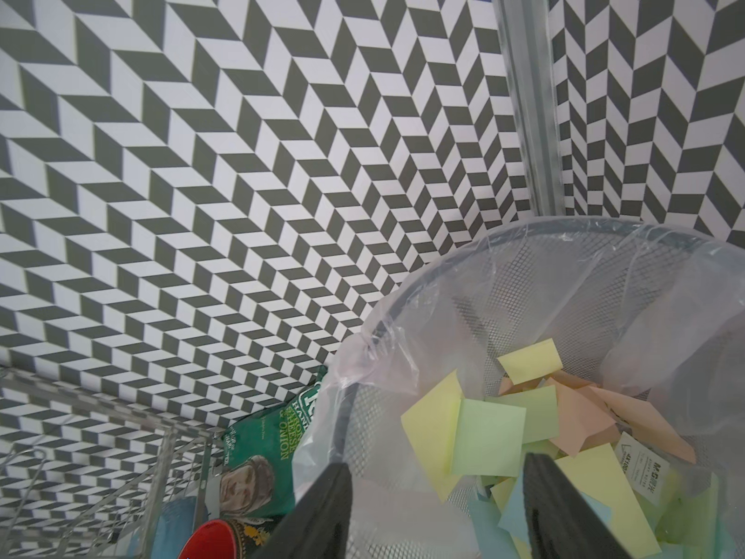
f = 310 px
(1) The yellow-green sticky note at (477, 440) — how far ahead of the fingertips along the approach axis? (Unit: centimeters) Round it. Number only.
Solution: 9
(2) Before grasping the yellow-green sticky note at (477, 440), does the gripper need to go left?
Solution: no
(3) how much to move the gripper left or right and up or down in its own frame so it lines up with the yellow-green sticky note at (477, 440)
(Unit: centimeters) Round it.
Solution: right by 5 / down by 10
